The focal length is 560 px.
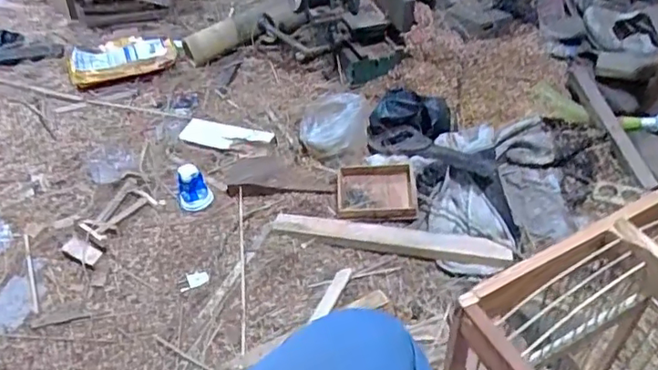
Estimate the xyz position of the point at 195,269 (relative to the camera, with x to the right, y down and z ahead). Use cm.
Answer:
(-25.7, 16.2, 107.5)

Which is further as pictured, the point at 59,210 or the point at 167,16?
the point at 167,16

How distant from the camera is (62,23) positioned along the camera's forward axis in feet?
5.434

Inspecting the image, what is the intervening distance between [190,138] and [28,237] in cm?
42.4

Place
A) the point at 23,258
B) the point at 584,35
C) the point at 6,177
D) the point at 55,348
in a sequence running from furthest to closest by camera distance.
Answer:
the point at 584,35
the point at 6,177
the point at 23,258
the point at 55,348

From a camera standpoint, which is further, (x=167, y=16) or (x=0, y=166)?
(x=167, y=16)

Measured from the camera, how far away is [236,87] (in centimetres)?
157.5

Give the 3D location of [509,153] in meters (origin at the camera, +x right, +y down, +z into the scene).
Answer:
(0.388, -0.067, 1.210)

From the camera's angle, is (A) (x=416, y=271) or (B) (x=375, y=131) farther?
(B) (x=375, y=131)

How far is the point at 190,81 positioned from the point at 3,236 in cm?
65.8

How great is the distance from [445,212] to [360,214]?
0.169m

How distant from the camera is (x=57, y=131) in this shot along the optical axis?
4.516 feet

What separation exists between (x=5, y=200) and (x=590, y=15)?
154.1cm

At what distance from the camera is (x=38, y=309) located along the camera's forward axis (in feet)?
3.241

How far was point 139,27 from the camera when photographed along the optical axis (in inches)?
71.21

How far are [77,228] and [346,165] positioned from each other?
0.567m

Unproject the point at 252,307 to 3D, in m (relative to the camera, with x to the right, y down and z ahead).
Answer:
(-0.139, 0.224, 1.021)

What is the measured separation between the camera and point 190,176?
114.9 centimetres

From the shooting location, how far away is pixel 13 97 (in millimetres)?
1432

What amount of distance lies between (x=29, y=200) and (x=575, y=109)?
4.187 feet

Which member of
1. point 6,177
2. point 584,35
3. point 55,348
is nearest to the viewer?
point 55,348

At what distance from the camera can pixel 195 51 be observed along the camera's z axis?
1621 mm

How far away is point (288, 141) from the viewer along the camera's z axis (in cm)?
132.0
